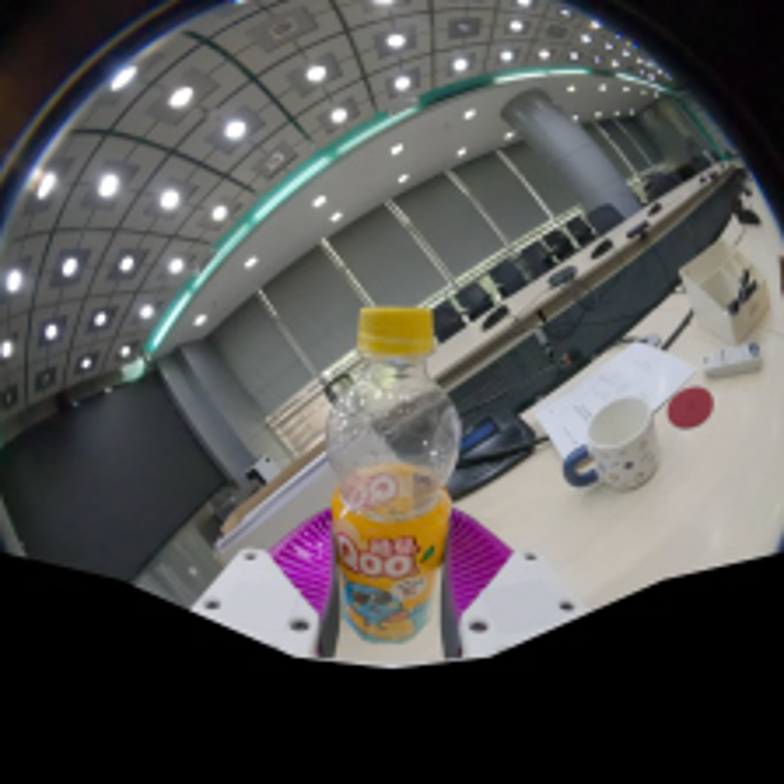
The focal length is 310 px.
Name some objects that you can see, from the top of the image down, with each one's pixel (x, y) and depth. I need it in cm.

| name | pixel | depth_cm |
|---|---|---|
| black office chair | [603, 218] | 231.5 |
| black office chair | [582, 232] | 451.7 |
| black office chair | [558, 243] | 460.7 |
| black office chair | [533, 260] | 455.7 |
| black office chair | [509, 281] | 432.1 |
| black office chair | [474, 299] | 464.3 |
| black office chair | [449, 323] | 469.5 |
| white paper sheet | [649, 372] | 39.3 |
| white mug | [631, 442] | 25.1 |

